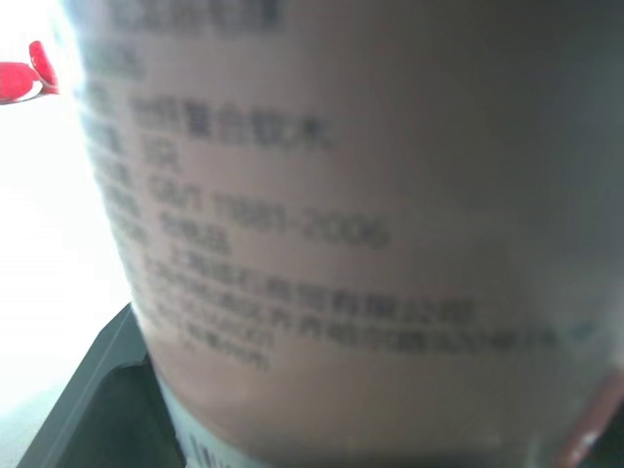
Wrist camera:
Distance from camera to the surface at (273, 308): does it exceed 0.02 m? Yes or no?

yes

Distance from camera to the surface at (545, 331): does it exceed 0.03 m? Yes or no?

yes

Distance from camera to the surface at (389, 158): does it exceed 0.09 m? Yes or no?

no

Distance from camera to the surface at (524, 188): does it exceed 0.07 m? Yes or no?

no

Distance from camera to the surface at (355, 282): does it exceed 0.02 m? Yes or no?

yes

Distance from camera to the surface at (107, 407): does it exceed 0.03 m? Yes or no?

yes

